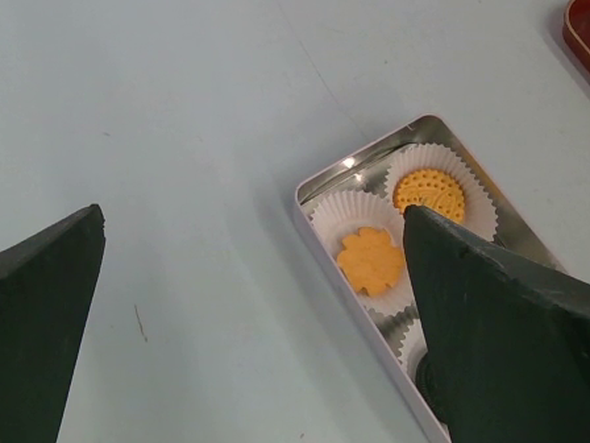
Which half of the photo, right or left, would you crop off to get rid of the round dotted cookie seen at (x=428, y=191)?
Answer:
right
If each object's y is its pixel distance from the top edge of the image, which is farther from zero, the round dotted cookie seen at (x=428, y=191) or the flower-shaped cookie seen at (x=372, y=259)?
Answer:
the flower-shaped cookie
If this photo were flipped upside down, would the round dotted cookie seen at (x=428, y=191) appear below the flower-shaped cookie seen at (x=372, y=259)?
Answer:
yes
